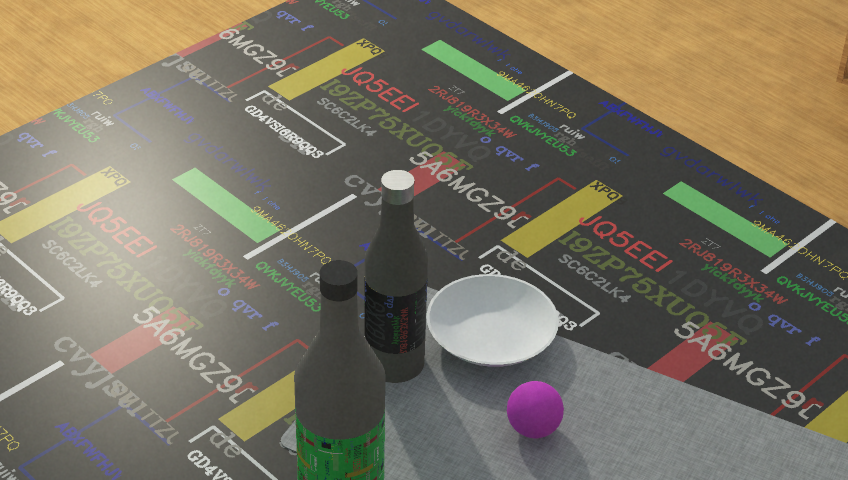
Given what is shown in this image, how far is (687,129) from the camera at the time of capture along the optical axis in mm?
3060

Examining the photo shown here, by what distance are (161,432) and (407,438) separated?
234 millimetres

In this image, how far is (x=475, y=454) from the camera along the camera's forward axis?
1.56 meters

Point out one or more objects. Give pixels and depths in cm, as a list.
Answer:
- ball (535, 409): 154.1 cm

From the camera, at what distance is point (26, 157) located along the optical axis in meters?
1.89

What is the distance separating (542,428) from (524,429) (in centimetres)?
1.7

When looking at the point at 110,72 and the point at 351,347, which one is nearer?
the point at 351,347

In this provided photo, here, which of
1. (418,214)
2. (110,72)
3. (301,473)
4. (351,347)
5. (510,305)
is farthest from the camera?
(110,72)

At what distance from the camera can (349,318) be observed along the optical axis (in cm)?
131.5

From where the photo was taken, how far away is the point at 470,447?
1.56 meters

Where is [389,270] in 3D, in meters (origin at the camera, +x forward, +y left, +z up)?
(1.537, 0.032, -0.028)

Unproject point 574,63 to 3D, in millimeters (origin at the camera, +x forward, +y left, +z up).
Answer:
(3217, -293, 344)

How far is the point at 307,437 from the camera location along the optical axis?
4.535 feet

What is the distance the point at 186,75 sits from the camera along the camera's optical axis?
6.642 feet

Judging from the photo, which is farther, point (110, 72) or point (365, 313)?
point (110, 72)

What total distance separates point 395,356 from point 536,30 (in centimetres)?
179.7

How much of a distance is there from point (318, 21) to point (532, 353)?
66.8cm

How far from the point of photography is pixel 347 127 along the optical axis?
1951mm
